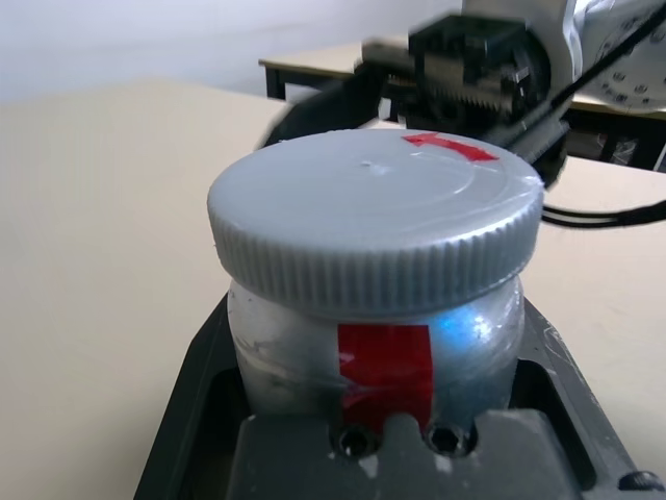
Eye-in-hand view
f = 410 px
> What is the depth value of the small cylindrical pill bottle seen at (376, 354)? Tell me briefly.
Approximately 6.5cm.
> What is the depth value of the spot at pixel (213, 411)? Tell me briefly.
Approximately 7.6cm.
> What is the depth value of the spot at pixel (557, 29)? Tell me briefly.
Approximately 17.5cm.
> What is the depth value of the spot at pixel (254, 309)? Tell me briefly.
Approximately 7.3cm.
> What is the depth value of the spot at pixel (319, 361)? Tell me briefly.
Approximately 6.7cm.
